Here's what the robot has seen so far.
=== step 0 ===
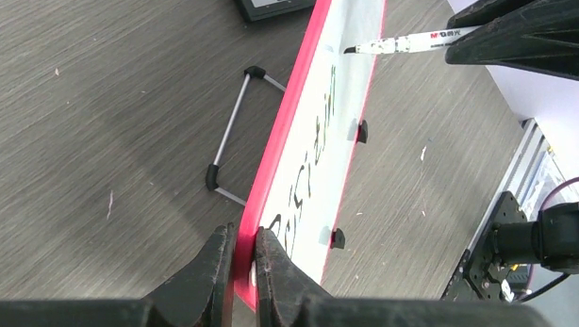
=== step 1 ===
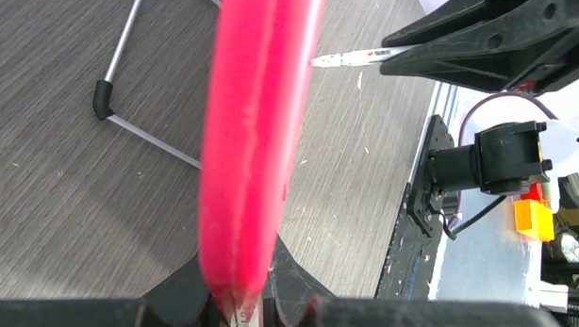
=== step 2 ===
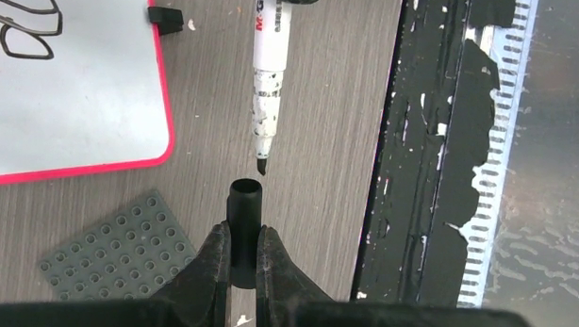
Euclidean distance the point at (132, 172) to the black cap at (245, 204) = 26.7 cm
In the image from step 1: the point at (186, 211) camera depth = 30.0 cm
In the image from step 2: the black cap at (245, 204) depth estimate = 13.0 cm
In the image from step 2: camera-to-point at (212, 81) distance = 37.6 cm
